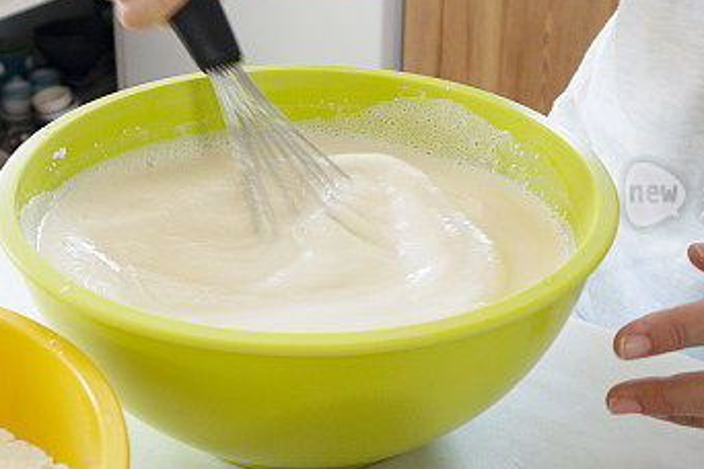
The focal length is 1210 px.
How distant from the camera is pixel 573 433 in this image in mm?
656

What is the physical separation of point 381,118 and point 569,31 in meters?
1.22

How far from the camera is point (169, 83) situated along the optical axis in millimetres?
756

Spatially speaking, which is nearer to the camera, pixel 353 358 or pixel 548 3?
pixel 353 358

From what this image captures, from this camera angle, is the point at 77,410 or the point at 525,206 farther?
the point at 525,206

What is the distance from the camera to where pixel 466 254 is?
656 millimetres

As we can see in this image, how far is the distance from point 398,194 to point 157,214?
0.47 feet

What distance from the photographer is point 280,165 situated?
0.76 meters

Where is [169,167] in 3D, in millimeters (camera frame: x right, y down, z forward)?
(-117, -43, 769)

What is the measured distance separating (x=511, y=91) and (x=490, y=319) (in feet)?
5.21

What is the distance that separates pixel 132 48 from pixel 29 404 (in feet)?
6.87

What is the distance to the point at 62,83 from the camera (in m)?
2.68

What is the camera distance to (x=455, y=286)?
616mm

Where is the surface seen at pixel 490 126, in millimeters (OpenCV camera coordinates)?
(85, -67, 754)

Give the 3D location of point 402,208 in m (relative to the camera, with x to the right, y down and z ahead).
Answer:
(0.03, -0.01, 0.70)

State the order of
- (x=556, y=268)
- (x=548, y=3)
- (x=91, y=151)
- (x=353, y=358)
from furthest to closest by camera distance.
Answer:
(x=548, y=3) → (x=91, y=151) → (x=556, y=268) → (x=353, y=358)

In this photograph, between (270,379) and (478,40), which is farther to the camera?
(478,40)

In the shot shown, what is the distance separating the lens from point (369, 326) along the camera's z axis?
583 millimetres

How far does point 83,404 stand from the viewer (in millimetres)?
525

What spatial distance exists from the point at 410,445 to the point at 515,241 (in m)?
0.16

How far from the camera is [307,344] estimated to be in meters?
0.50

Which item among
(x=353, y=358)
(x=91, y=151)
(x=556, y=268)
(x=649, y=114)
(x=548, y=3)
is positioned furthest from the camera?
(x=548, y=3)

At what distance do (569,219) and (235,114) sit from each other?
217 mm
